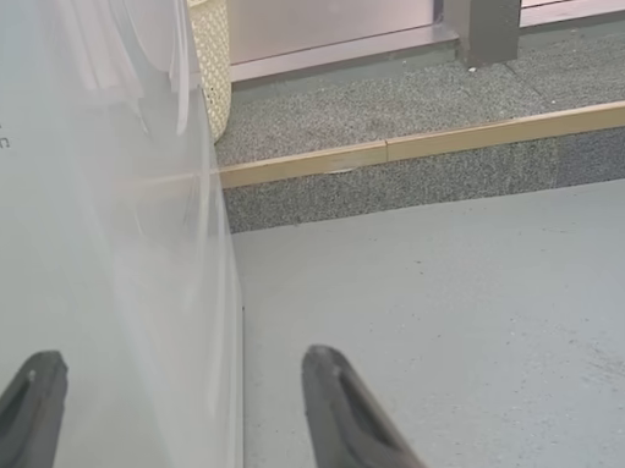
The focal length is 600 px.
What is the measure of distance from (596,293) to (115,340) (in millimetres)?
678

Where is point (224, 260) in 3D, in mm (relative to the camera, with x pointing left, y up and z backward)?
(93, -28, -641)

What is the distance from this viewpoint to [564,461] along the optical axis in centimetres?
59.5

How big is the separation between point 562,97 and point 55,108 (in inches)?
36.33

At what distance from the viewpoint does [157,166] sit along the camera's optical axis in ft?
1.146

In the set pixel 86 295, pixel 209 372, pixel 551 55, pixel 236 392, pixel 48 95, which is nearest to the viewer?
pixel 48 95

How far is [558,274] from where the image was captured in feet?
2.729

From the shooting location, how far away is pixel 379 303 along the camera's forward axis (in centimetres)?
81.4

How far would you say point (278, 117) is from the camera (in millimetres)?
1080

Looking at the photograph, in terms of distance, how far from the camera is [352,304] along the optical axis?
2.685 ft

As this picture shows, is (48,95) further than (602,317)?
No

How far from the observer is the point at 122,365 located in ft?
0.879

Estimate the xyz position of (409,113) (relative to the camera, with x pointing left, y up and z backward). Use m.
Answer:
(-0.145, 0.188, -1.022)

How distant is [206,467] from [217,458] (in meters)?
0.062

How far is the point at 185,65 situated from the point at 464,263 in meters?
0.502

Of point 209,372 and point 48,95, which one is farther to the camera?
point 209,372

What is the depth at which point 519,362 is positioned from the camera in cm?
70.6

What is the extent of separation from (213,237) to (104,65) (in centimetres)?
32.8

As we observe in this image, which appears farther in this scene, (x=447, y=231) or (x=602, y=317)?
(x=447, y=231)

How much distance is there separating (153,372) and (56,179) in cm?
11.1

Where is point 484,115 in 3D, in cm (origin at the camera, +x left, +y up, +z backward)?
(-24.5, 17.2, -97.6)

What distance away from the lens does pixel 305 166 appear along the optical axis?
952mm

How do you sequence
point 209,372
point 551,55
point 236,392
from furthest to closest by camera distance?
1. point 551,55
2. point 236,392
3. point 209,372
